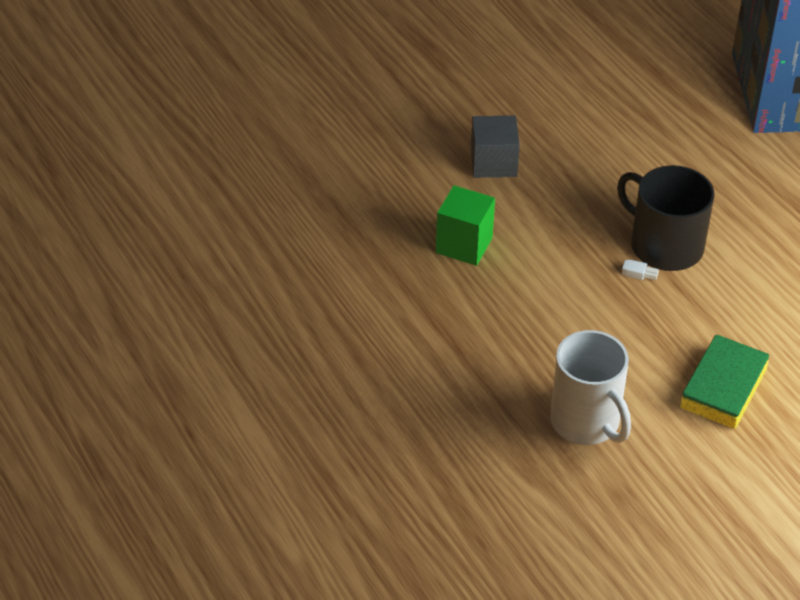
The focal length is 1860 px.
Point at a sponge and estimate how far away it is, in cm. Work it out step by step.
Pixel: (725, 381)
Endpoints: (697, 367), (752, 394)
Size in pixels = sqrt((752 - 697)^2 + (394 - 367)^2) = 61 px
Real size ≈ 6.7 cm
Distance = focal length * real size / size in pixels = 1860 * 6.7 / 61 = 204.3 cm
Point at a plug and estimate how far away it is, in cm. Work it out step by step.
Pixel: (638, 270)
Endpoints: (623, 267), (657, 274)
Size in pixels = sqrt((657 - 623)^2 + (274 - 267)^2) = 35 px
Real size ≈ 4.1 cm
Distance = focal length * real size / size in pixels = 1860 * 4.1 / 35 = 217.9 cm
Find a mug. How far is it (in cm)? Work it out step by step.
Pixel: (586, 401)
Endpoints: (586, 331), (591, 444)
Size in pixels = sqrt((591 - 586)^2 + (444 - 331)^2) = 113 px
Real size ≈ 12.3 cm
Distance = focal length * real size / size in pixels = 1860 * 12.3 / 113 = 202.5 cm
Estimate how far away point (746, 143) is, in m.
2.35
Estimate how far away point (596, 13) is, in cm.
252.0
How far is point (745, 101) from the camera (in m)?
2.39
